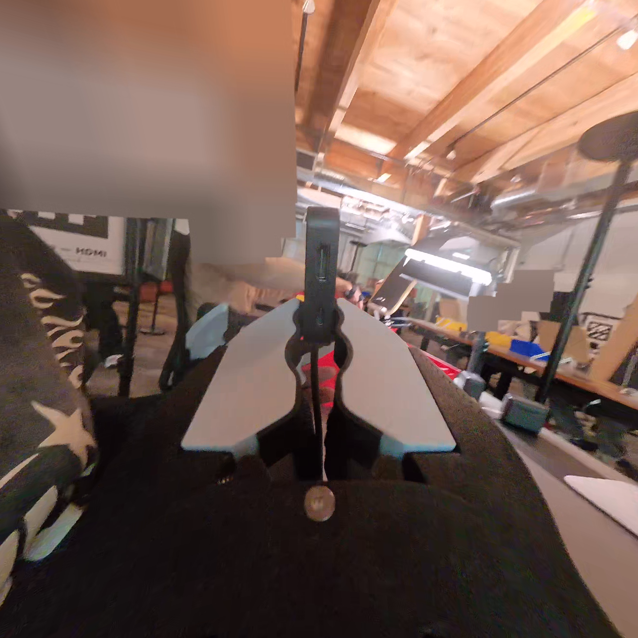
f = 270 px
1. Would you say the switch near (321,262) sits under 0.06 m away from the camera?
no
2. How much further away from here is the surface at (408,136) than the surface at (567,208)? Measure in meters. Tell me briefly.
That's about 0.56 m.
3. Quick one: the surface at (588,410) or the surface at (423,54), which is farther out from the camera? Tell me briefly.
The surface at (423,54) is deeper.
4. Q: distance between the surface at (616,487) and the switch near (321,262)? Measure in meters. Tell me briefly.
Roughly 0.66 m in a straight line.
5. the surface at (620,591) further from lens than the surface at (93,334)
no
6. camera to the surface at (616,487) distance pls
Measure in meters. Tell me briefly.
Around 0.44 m.
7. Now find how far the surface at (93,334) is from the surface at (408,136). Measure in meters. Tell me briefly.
About 4.81 m apart.
